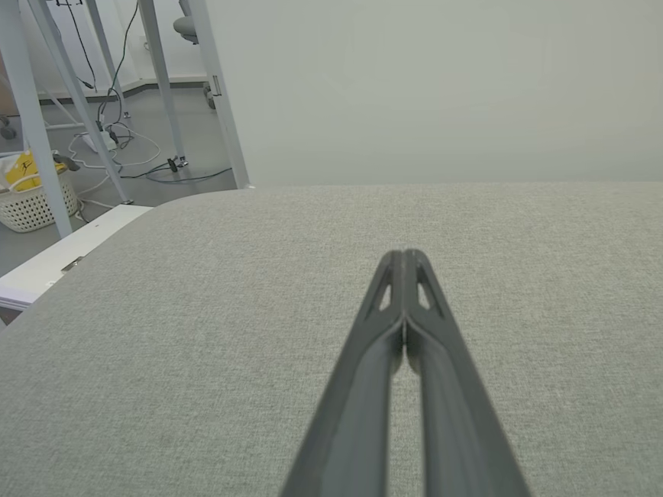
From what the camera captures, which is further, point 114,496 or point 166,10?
point 166,10

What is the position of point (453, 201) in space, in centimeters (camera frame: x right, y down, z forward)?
(13.7, -5.3, 40.1)

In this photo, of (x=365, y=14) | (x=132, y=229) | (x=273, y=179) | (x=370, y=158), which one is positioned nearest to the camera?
(x=132, y=229)

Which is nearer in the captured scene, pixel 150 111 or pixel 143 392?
pixel 143 392

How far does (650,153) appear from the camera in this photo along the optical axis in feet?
1.871

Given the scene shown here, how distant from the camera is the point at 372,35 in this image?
570 mm

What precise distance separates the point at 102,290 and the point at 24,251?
1164mm

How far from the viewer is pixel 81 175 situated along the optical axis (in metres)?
1.652

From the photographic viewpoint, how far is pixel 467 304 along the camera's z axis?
0.266 metres

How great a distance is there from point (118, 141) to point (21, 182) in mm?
787

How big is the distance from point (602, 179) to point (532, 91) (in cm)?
22.5

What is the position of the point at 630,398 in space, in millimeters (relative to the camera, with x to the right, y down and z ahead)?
(172, 88, 190)

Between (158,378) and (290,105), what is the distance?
53.6 cm

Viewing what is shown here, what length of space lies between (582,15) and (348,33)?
35.6 centimetres

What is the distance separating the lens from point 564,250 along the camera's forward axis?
29.9cm

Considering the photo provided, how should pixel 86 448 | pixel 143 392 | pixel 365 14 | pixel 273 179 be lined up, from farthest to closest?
pixel 273 179
pixel 365 14
pixel 143 392
pixel 86 448

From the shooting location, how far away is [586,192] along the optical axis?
393mm

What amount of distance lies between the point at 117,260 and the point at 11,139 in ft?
7.725

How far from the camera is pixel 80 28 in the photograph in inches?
88.53

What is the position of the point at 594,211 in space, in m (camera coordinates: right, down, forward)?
(0.274, -0.039, 0.348)

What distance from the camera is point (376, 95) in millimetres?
626

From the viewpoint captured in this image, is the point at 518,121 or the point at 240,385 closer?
the point at 240,385

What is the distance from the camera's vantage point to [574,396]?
198 millimetres
